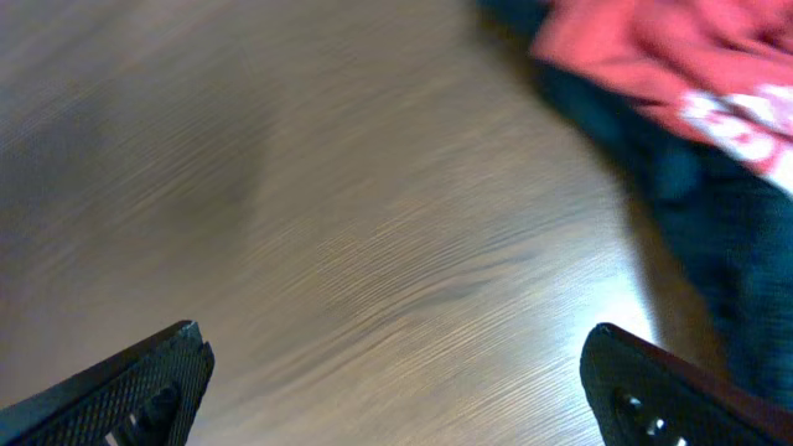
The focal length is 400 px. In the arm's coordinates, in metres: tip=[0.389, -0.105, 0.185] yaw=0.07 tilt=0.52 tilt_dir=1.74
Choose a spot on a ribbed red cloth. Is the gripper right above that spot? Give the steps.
Ribbed red cloth: pixel (689, 55)
Going straight down, the gripper lands at: (410, 294)
Offset right in the picture: about 0.149 m
Offset up in the picture: about 0.132 m
Picture right, in the arm's axes = (cos(yaw), sin(yaw)) = (cos(0.07), sin(0.07)) = (0.998, 0.070)
Picture up, in the arm's axes = (-sin(yaw), cos(yaw)) = (-0.070, 0.998)
Move = offset right * picture right + offset up * picture up = 0.149 * (0.998, 0.070) + 0.132 * (-0.070, 0.998) = (0.139, 0.142) m
Target = tip + move = (0.389, -0.105) + (0.139, 0.142) = (0.528, 0.037) m
Distance to move = sqrt(0.139^2 + 0.142^2) = 0.199 m
Lined up (within 0.02 m)? 0.199 >= 0.02, so no
